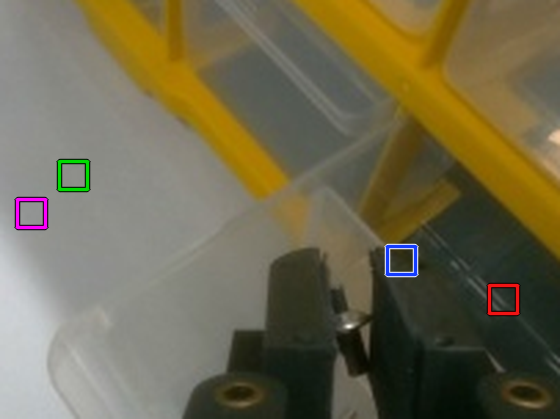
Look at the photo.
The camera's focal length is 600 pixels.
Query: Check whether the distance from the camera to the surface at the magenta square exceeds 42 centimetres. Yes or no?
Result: no
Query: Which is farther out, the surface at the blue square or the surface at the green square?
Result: The surface at the green square is the more distant one.
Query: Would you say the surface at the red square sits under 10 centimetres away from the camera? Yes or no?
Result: no
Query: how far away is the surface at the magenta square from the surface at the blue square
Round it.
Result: It comes to 19 centimetres.
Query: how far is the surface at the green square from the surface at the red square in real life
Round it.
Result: Around 19 centimetres.
